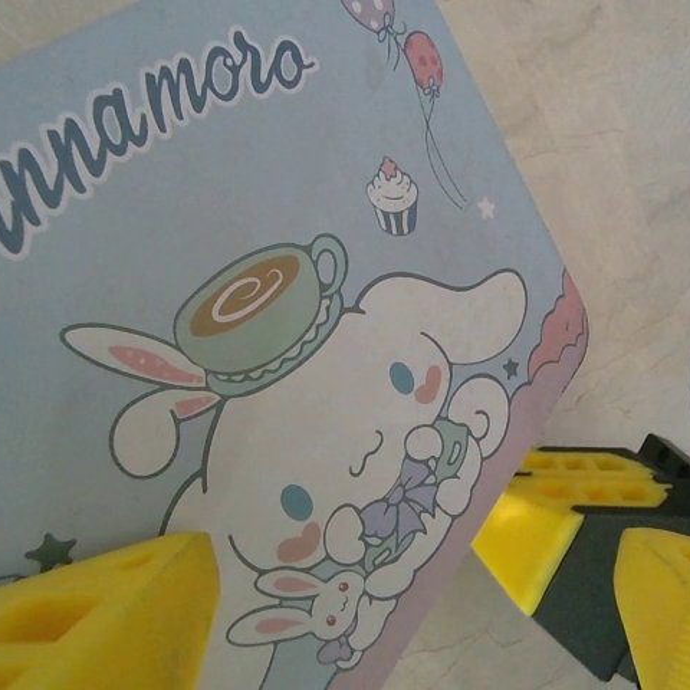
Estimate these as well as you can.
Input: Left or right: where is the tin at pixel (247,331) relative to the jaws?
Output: Left.
